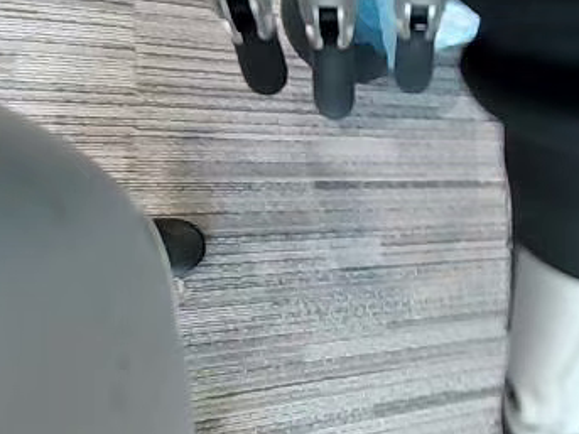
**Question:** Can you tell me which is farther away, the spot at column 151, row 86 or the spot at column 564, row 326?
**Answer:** The spot at column 151, row 86 is farther.

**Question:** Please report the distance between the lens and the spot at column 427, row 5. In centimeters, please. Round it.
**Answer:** I'd estimate 13 cm.

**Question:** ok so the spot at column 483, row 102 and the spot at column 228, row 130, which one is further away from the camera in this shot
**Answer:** That would be the spot at column 228, row 130.

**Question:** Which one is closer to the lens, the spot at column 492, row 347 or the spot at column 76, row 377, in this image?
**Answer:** The spot at column 76, row 377 is nearer.

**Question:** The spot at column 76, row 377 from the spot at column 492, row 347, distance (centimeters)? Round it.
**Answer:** Roughly 63 cm in a straight line.

